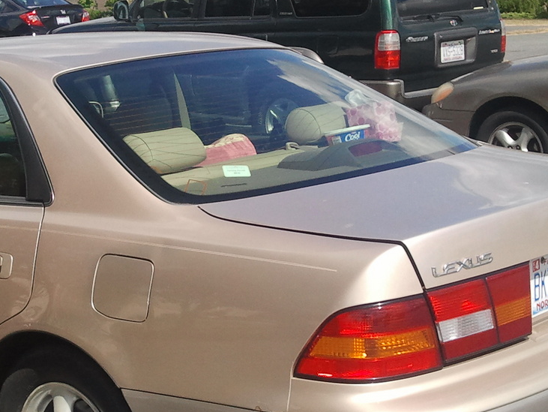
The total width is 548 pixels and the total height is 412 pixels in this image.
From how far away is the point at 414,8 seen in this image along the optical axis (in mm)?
10637

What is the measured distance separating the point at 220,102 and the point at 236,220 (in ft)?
2.96

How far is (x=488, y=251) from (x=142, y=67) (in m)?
1.42

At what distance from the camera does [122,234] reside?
316 centimetres

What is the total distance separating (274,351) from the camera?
112 inches

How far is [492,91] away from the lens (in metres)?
8.95

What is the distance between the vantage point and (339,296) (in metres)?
2.78

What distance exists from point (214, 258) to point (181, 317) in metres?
0.18

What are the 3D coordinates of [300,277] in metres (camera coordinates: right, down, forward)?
(0.06, 0.18, 2.84)

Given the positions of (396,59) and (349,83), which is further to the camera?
(396,59)

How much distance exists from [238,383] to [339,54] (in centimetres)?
794

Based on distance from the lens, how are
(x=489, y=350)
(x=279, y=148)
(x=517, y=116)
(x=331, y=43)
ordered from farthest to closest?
(x=331, y=43) > (x=517, y=116) > (x=279, y=148) > (x=489, y=350)

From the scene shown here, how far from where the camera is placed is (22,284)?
3.32 metres

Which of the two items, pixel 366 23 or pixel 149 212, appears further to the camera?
pixel 366 23

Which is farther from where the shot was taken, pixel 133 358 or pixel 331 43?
pixel 331 43

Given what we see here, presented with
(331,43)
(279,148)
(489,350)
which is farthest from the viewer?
(331,43)

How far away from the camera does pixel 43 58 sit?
3773 millimetres

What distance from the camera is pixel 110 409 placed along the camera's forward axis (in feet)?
10.4

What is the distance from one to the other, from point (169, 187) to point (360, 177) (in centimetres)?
58

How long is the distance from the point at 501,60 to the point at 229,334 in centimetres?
936

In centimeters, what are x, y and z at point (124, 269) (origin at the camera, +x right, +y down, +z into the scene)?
(-41, 17, 312)

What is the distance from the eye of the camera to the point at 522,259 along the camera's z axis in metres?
3.09

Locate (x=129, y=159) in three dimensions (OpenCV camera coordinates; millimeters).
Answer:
(-423, -136, 3341)
